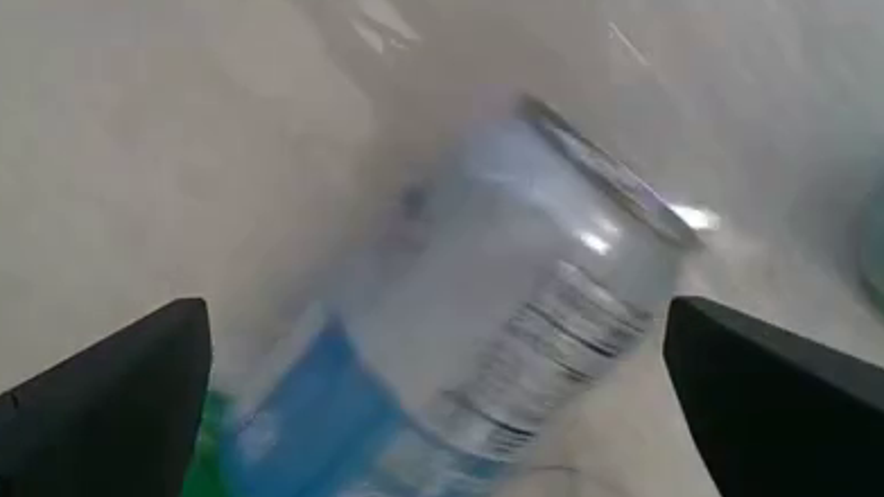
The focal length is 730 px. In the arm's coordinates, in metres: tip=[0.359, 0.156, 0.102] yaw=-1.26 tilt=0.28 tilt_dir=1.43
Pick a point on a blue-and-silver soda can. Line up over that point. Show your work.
Blue-and-silver soda can: at (457, 358)
Where the gripper would land: (467, 275)
Gap right in the picture ≈ -0.001 m
Gap up in the picture ≈ -0.016 m
Picture right, in the arm's axes = (cos(yaw), sin(yaw)) = (cos(-1.26), sin(-1.26)) = (0.306, -0.952)
Picture up, in the arm's axes = (-sin(yaw), cos(yaw)) = (0.952, 0.306)
Move = gap right · picture right + gap up · picture up = -0.001 · (0.306, -0.952) + (-0.016) · (0.952, 0.306) = (-0.016, -0.004) m
Target = tip + move = (0.359, 0.156) + (-0.016, -0.004) = (0.343, 0.152) m
Length of the move = √((-0.016)² + (-0.004)²) = 0.016 m
Lined up before moving (within 0.02 m)? 0.016 < 0.02, so yes
